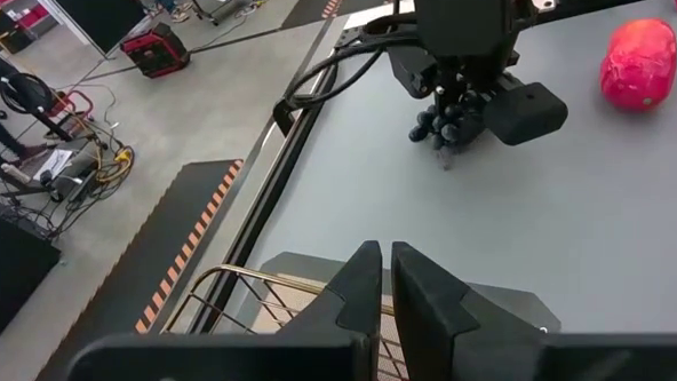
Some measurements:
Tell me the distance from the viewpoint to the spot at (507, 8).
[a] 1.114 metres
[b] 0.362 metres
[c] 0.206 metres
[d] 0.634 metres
[c] 0.206 metres

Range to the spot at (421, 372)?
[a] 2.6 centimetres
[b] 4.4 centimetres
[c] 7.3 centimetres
[c] 7.3 centimetres

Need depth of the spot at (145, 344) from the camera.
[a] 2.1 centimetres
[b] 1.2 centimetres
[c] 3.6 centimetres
[c] 3.6 centimetres

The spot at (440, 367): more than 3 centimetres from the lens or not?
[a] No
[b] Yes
[b] Yes

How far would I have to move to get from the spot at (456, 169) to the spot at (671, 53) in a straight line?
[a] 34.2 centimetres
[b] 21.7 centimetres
[b] 21.7 centimetres

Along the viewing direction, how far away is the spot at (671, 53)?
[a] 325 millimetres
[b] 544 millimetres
[a] 325 millimetres

